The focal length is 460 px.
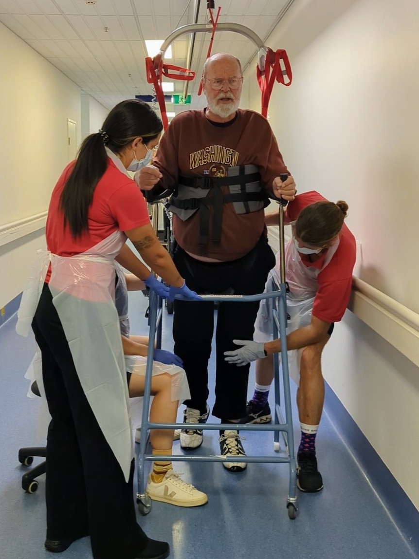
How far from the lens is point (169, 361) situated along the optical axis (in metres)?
1.83

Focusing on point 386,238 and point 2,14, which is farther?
point 2,14

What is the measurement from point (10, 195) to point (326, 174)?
2.97 meters

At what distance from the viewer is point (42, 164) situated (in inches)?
213

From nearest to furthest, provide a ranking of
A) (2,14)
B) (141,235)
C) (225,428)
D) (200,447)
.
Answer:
(141,235)
(225,428)
(200,447)
(2,14)

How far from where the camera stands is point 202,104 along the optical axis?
900cm

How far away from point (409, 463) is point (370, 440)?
0.37 meters

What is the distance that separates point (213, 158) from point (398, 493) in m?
1.49

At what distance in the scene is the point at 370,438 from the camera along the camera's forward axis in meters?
2.01

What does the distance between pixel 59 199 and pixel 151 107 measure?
42 cm

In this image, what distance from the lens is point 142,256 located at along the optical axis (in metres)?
1.49

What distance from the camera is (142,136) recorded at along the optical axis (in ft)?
4.77

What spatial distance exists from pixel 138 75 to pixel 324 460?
18.5 feet

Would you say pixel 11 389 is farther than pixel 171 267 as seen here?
Yes

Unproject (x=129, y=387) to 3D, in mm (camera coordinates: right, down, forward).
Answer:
(-305, 409, 1741)

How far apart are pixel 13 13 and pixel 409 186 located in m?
3.62

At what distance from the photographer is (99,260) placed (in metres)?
1.41

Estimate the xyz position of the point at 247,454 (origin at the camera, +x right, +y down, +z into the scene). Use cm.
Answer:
(18, 82, 215)

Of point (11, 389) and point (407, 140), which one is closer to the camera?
point (407, 140)

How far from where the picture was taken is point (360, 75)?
2083 mm

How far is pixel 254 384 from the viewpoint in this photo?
9.62ft

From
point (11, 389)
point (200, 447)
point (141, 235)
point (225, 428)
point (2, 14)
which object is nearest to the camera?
point (141, 235)

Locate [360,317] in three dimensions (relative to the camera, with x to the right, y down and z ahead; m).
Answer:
(0.64, 0.16, 1.94)
